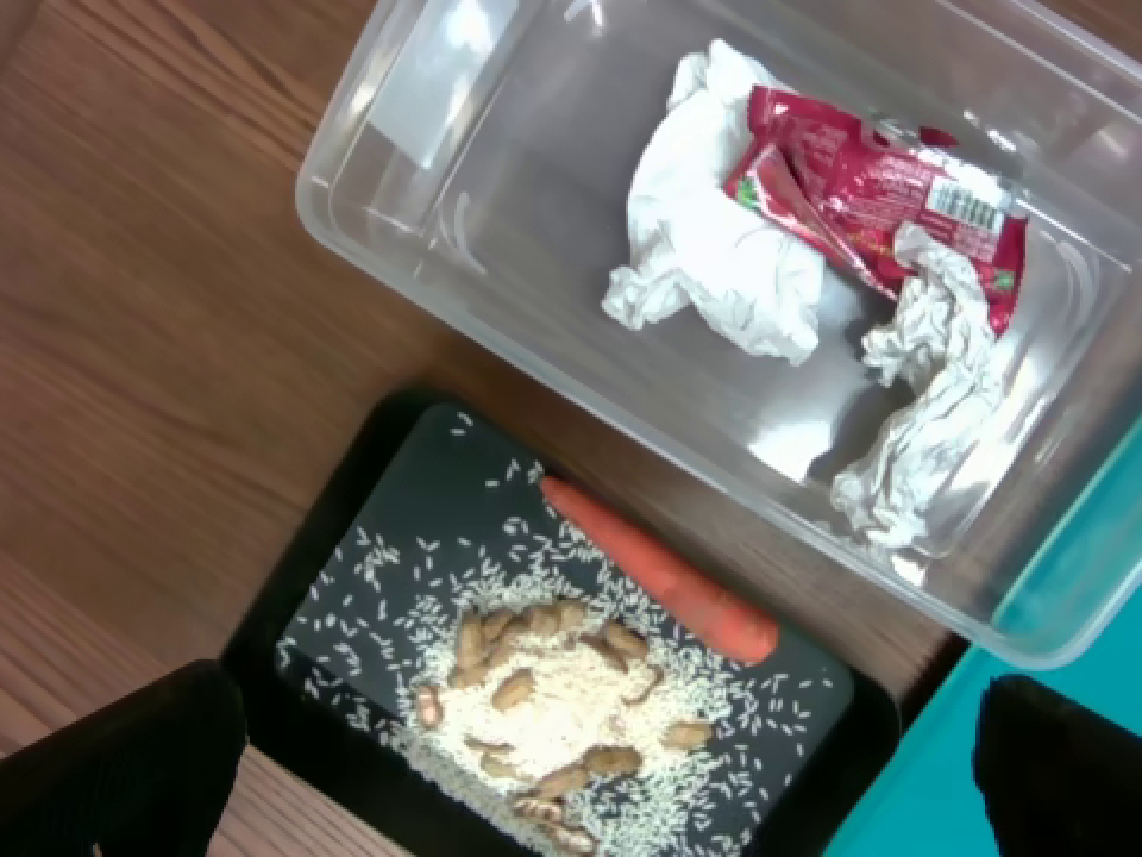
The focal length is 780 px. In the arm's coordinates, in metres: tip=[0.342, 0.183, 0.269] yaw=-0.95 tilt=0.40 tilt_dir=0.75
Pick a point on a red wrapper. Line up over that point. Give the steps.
Red wrapper: at (833, 179)
Going straight down, the gripper lands at: (640, 470)
Error right in the picture: about 0.076 m
Error up in the picture: about 0.124 m
Picture right, in the arm's axes = (cos(yaw), sin(yaw)) = (cos(-0.95), sin(-0.95)) = (0.582, -0.813)
Picture up, in the arm's axes = (-sin(yaw), cos(yaw)) = (0.813, 0.582)
Move = error right * picture right + error up * picture up = 0.076 * (0.582, -0.813) + 0.124 * (0.813, 0.582) = (0.145, 0.010) m
Goal = tip + move = (0.342, 0.183) + (0.145, 0.010) = (0.487, 0.193) m
Distance to move = sqrt(0.145^2 + 0.010^2) = 0.145 m
Already lined up (within 0.02 m)? 0.145 >= 0.02, so no
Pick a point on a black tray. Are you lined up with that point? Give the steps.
Black tray: at (448, 460)
Going straight down, the gripper lands at: (640, 470)
Error right in the picture: about -0.092 m
Error up in the picture: about 0.003 m
Picture right, in the arm's axes = (cos(yaw), sin(yaw)) = (cos(-0.95), sin(-0.95)) = (0.582, -0.813)
Picture up, in the arm's axes = (-sin(yaw), cos(yaw)) = (0.813, 0.582)
Move = error right * picture right + error up * picture up = -0.092 * (0.582, -0.813) + 0.003 * (0.813, 0.582) = (-0.051, 0.077) m
Goal = tip + move = (0.342, 0.183) + (-0.051, 0.077) = (0.291, 0.260) m
Distance to move = sqrt((-0.051)^2 + 0.077^2) = 0.092 m
Lined up (within 0.02 m)? 0.092 >= 0.02, so no
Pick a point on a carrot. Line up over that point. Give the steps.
Carrot: at (729, 622)
Going straight down, the gripper lands at: (640, 470)
Error right in the picture: about 0.040 m
Error up in the picture: about -0.064 m
Picture right, in the arm's axes = (cos(yaw), sin(yaw)) = (cos(-0.95), sin(-0.95)) = (0.582, -0.813)
Picture up, in the arm's axes = (-sin(yaw), cos(yaw)) = (0.813, 0.582)
Move = error right * picture right + error up * picture up = 0.040 * (0.582, -0.813) + (-0.064) * (0.813, 0.582) = (-0.029, -0.070) m
Goal = tip + move = (0.342, 0.183) + (-0.029, -0.070) = (0.313, 0.113) m
Distance to move = sqrt((-0.029)^2 + (-0.070)^2) = 0.076 m
Already lined up (within 0.02 m)? 0.076 >= 0.02, so no
